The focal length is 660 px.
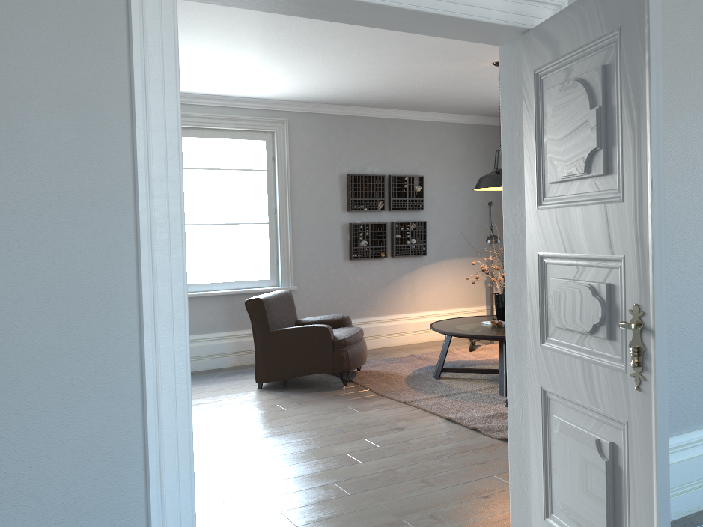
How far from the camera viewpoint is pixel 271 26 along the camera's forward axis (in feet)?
14.8

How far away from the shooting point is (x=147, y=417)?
6.06 ft

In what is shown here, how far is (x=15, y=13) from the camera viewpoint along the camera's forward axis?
1.70 metres

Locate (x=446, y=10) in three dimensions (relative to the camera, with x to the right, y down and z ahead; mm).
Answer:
(335, -893, 2322)

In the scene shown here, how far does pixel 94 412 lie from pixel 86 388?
72 millimetres

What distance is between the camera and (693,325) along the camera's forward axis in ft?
9.96

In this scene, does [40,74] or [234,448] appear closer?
[40,74]

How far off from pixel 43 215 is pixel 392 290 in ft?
20.2

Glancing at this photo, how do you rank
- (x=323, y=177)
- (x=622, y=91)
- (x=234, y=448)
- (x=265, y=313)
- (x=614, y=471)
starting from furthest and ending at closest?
(x=323, y=177) → (x=265, y=313) → (x=234, y=448) → (x=614, y=471) → (x=622, y=91)

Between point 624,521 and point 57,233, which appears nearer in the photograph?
point 57,233

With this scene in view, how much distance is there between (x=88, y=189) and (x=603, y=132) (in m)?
1.55

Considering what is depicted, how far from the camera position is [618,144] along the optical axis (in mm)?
2028

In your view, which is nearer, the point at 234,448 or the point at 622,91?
the point at 622,91

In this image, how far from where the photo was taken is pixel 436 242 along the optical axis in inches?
316

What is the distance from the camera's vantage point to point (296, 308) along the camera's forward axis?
7179mm

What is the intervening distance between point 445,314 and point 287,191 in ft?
8.22

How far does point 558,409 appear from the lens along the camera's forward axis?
8.05 feet

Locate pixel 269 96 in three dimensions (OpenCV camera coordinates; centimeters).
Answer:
(-84, -170, 676)

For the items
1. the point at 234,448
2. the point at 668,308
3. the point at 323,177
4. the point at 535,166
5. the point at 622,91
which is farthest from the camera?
the point at 323,177

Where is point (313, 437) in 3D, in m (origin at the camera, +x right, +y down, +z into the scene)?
(-0.25, 1.13, 4.32)

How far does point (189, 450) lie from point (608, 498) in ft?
4.36

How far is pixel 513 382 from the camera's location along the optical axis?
275 cm

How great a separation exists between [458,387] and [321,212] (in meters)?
2.68
